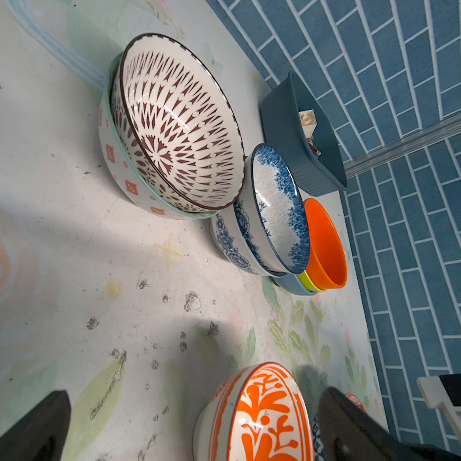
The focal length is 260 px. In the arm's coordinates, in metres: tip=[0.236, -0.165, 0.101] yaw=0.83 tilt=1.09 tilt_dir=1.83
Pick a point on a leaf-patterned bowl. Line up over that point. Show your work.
Leaf-patterned bowl: at (253, 420)
Where the gripper would land: (81, 378)
Offset right in the picture ≈ 0.154 m
Offset up in the picture ≈ -0.038 m
Picture right, in the arm's axes = (cos(yaw), sin(yaw)) = (cos(0.83), sin(0.83)) = (0.675, 0.738)
Picture up, in the arm's axes = (-sin(yaw), cos(yaw)) = (-0.738, 0.675)
Move = offset right * picture right + offset up * picture up = 0.154 * (0.675, 0.738) + (-0.038) * (-0.738, 0.675) = (0.132, 0.088) m
Goal = tip + move = (0.236, -0.165) + (0.132, 0.088) = (0.368, -0.077) m
Length of the move = sqrt(0.132^2 + 0.088^2) = 0.159 m
Lined up before the move (within 0.02 m)? 0.159 >= 0.02, so no
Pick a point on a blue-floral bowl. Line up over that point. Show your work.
Blue-floral bowl: at (268, 205)
Where the gripper would land: (81, 378)
Offset right in the picture ≈ 0.176 m
Offset up in the picture ≈ 0.165 m
Picture right, in the arm's axes = (cos(yaw), sin(yaw)) = (cos(0.83), sin(0.83)) = (0.675, 0.738)
Picture up, in the arm's axes = (-sin(yaw), cos(yaw)) = (-0.738, 0.675)
Move = offset right * picture right + offset up * picture up = 0.176 * (0.675, 0.738) + 0.165 * (-0.738, 0.675) = (-0.003, 0.241) m
Goal = tip + move = (0.236, -0.165) + (-0.003, 0.241) = (0.233, 0.076) m
Length of the move = sqrt((-0.003)^2 + 0.241^2) = 0.241 m
Lined up before the move (within 0.02 m)? 0.241 >= 0.02, so no
